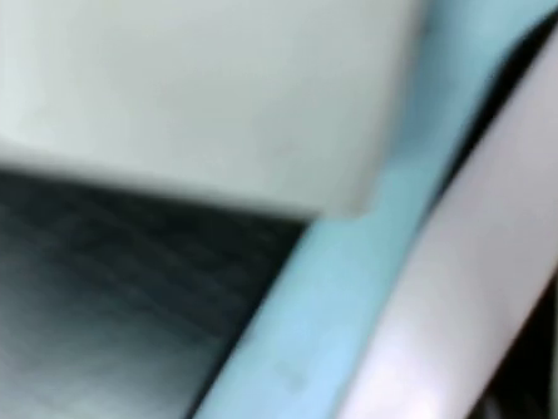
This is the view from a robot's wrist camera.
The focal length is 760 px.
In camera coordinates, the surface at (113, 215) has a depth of 5.1 inches.
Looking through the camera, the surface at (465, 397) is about 5.2 inches away.
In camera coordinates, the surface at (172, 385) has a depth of 5.6 inches.
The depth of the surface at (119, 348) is 5.5 inches.
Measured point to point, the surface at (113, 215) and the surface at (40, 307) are 0.9 inches apart.
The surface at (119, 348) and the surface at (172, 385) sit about 0.5 inches from each other.
